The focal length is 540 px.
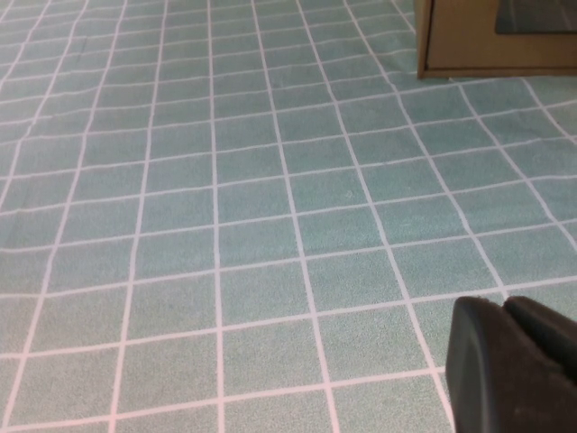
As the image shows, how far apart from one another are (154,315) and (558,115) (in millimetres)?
312

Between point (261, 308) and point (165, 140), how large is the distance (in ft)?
0.595

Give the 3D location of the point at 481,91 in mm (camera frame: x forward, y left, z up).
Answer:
(426, -154, 102)

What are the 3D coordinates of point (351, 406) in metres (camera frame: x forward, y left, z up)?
(0.241, -0.030, -0.080)

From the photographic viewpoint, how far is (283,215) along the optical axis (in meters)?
0.337

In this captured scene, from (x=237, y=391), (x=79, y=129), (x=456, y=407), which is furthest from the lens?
(x=79, y=129)

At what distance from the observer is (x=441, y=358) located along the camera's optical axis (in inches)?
10.06

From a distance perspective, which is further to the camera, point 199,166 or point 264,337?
point 199,166

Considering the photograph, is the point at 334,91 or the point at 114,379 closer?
the point at 114,379

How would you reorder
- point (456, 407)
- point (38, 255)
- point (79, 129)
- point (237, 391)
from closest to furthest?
1. point (456, 407)
2. point (237, 391)
3. point (38, 255)
4. point (79, 129)

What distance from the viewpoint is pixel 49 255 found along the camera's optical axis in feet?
1.064

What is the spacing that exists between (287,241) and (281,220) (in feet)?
0.061

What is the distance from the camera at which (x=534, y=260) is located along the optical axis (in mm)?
295

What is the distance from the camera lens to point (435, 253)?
304 mm

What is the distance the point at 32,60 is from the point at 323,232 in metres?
0.375

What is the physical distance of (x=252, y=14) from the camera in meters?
0.580

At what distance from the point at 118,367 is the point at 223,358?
5.0 cm

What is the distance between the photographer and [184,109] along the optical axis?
1.446 feet

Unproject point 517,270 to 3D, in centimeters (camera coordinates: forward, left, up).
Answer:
(29.0, -12.4, -2.4)

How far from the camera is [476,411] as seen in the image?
0.316 feet

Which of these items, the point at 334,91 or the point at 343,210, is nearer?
the point at 343,210

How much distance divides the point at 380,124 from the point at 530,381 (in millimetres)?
338

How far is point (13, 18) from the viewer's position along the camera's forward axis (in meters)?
0.623
